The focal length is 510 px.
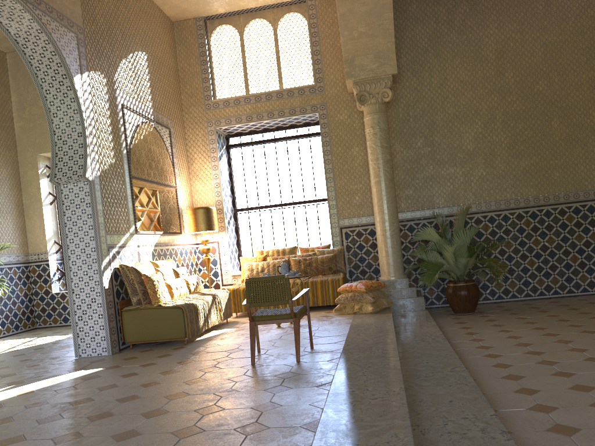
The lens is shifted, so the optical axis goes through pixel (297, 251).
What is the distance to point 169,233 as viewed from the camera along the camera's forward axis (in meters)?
12.2

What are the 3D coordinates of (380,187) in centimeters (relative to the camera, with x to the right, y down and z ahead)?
(199, -154, 1229)

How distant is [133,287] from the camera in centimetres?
968

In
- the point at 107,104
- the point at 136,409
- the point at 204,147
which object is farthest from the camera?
the point at 204,147

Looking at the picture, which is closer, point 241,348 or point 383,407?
point 383,407

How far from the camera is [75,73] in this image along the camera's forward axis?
895 cm

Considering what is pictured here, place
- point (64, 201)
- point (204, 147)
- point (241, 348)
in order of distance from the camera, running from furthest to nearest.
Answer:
point (204, 147)
point (64, 201)
point (241, 348)

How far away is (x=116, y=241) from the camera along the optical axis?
9.72 meters

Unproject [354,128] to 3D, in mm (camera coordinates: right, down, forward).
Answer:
(1460, -3188, 13255)

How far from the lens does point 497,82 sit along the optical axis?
12.7 meters

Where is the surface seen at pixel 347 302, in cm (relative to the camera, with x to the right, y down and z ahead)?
(107, 109, 1111)

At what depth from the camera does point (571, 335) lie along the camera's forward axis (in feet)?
27.7

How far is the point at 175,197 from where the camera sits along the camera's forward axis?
12.9 meters

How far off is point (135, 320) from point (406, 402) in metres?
6.03

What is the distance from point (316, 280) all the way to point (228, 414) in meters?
7.33

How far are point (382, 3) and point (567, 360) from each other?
8287 mm

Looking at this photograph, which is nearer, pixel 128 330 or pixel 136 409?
pixel 136 409

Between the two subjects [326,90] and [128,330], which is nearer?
[128,330]

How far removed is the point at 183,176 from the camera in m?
13.5

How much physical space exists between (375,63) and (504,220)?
4980 mm

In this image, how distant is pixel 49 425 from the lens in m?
5.31

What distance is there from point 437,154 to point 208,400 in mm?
9526

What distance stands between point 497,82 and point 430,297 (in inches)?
219
